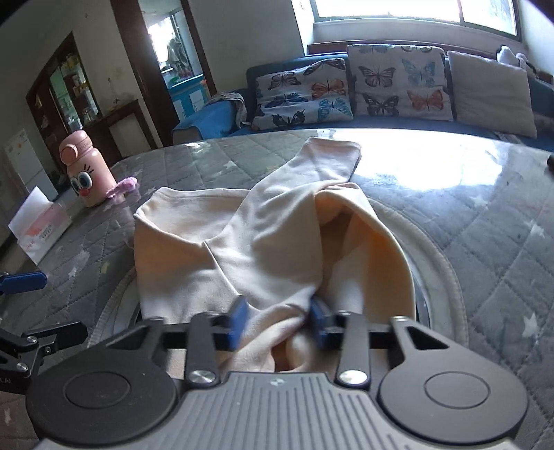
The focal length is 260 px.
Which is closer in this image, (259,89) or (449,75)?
(449,75)

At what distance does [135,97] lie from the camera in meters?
2.104

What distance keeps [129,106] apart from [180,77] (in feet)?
5.154

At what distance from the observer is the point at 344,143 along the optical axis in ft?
1.052

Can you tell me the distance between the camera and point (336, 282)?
15.5cm

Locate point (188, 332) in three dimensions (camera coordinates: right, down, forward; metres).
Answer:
(-0.030, 0.031, 0.079)

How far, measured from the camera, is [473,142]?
296mm

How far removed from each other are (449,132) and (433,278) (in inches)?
52.73

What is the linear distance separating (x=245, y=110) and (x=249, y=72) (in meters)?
0.370

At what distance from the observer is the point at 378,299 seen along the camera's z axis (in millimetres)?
142

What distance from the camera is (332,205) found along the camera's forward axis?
0.572 ft

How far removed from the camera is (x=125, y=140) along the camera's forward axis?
2.548 metres

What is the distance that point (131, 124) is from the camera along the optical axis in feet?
7.676

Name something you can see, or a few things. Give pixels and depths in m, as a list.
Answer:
- cream garment (242,249): 0.204 m
- quilted grey table cover (485,249): 0.169 m

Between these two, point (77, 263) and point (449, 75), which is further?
point (449, 75)

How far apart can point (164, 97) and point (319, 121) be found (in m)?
1.945

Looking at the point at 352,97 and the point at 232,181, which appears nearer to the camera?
the point at 232,181

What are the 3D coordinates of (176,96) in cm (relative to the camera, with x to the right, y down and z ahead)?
(-129.0, -181.5, 269.9)
